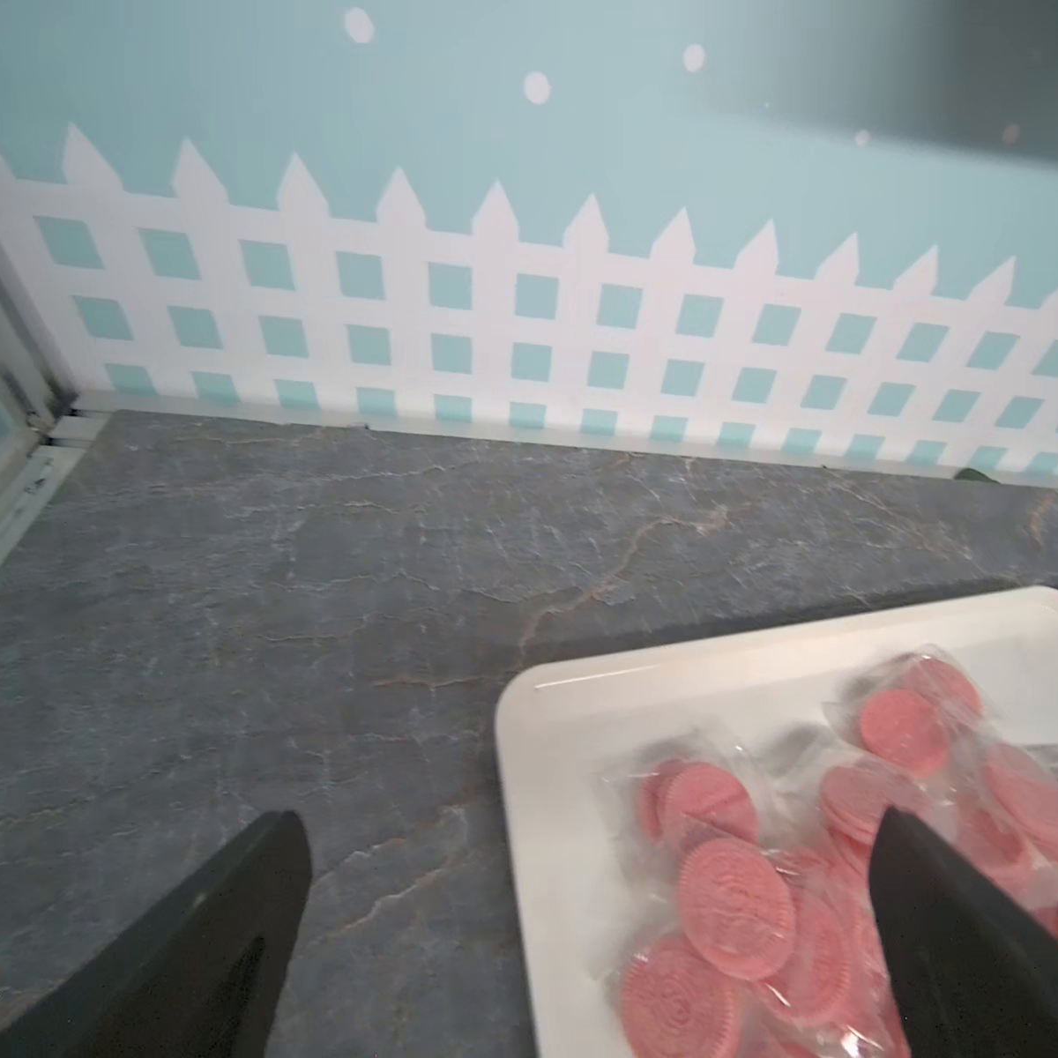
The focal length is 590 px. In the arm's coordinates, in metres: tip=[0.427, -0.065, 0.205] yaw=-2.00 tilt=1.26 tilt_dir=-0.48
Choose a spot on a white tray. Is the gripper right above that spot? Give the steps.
White tray: at (1019, 622)
Going straight down, the gripper lands at: (511, 1020)
Error right in the picture ≈ 0.321 m
Error up in the picture ≈ 0.200 m
Picture right, in the arm's axes = (cos(yaw), sin(yaw)) = (cos(-2.00), sin(-2.00)) = (-0.416, -0.909)
Picture up, in the arm's axes = (-sin(yaw), cos(yaw)) = (0.909, -0.416)
Move = error right * picture right + error up * picture up = 0.321 * (-0.416, -0.909) + 0.200 * (0.909, -0.416) = (0.048, -0.375) m
New position = tip + move = (0.427, -0.065) + (0.048, -0.375) = (0.475, -0.440) m
Length of the move = sqrt(0.048^2 + (-0.375)^2) = 0.378 m
Lined up (within 0.02 m)? 0.378 >= 0.02, so no
